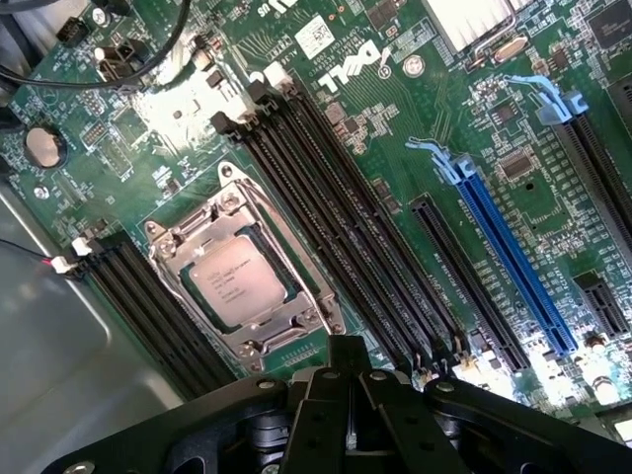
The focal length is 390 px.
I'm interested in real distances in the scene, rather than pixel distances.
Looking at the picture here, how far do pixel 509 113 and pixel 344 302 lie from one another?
110 millimetres

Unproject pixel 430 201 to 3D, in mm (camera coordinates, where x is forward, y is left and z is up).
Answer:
(163, -48, 17)

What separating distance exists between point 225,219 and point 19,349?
11.9 cm

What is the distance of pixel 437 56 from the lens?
0.15m

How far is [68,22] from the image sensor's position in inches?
6.90

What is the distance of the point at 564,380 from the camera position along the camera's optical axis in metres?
0.18

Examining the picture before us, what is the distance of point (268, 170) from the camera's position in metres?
0.18

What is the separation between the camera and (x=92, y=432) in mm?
197

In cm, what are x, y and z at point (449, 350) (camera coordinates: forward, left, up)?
(18.2, -6.3, -5.1)

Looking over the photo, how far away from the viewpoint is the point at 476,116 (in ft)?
0.50

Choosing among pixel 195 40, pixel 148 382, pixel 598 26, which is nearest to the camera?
pixel 598 26

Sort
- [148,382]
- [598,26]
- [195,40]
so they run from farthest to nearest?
[148,382]
[195,40]
[598,26]

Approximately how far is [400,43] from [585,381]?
0.563 feet

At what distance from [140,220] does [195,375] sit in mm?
97

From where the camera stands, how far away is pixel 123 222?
0.692 ft

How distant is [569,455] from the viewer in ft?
0.24

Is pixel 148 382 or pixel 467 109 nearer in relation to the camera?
pixel 467 109

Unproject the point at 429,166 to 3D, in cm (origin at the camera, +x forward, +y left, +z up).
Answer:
(16.4, -4.8, 3.2)

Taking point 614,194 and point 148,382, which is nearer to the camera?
point 614,194

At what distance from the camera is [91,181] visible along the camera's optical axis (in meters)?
0.21

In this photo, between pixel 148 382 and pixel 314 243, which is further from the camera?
pixel 148 382

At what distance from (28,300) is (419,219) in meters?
0.20

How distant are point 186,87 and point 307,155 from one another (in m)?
0.07
